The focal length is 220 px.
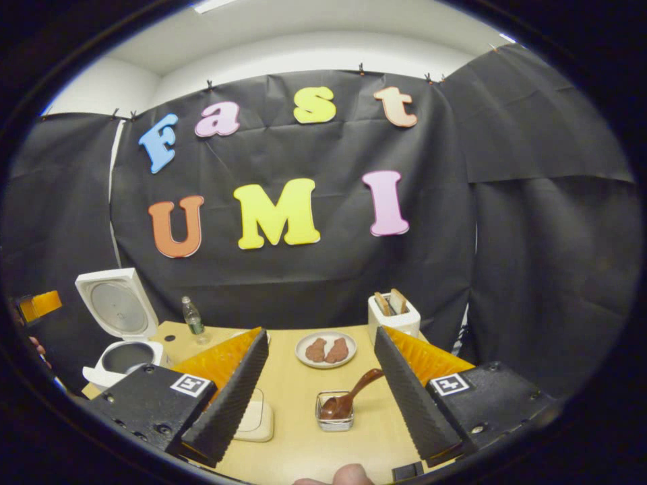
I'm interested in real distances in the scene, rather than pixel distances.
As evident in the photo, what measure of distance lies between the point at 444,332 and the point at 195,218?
1447mm

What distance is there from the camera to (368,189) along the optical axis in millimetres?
910

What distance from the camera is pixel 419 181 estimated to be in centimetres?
90.4

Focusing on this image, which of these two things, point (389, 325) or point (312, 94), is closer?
point (389, 325)

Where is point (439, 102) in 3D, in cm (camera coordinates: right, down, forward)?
(67.2, -91.4, 84.5)

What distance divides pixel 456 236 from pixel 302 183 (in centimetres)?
78.2

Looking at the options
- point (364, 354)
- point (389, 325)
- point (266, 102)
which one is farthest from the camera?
point (266, 102)

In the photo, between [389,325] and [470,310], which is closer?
[389,325]

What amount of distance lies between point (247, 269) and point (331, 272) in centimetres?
37.0

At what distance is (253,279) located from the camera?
0.918 meters

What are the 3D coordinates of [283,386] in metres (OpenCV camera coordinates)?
(-0.111, 0.469, 0.482)

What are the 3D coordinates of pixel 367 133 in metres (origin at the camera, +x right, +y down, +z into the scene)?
(0.210, -0.581, 0.882)

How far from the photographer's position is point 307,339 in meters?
0.717

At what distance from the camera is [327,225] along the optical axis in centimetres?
92.0

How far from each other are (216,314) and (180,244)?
1.383 ft

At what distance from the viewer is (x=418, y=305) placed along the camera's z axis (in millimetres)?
958

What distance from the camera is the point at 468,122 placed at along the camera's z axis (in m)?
0.752

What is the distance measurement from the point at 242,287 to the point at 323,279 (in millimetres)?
372

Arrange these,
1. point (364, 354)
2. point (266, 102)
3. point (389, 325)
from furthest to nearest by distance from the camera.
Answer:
point (266, 102) → point (364, 354) → point (389, 325)

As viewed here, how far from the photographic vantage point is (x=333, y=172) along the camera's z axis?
2.965 feet

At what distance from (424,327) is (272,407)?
0.879m

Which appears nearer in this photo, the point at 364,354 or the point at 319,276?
the point at 364,354

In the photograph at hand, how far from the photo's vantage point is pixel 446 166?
89.0 centimetres
